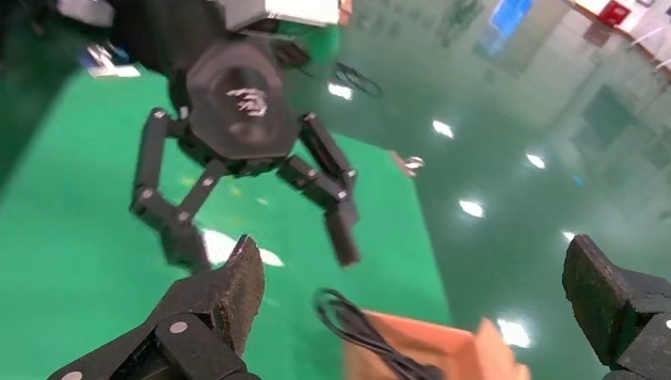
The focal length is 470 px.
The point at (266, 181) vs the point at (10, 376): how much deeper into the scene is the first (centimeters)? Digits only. 30.5
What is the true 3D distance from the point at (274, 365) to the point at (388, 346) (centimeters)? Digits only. 14.7
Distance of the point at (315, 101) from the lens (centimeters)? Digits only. 213.6
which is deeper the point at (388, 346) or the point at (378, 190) point at (378, 190)
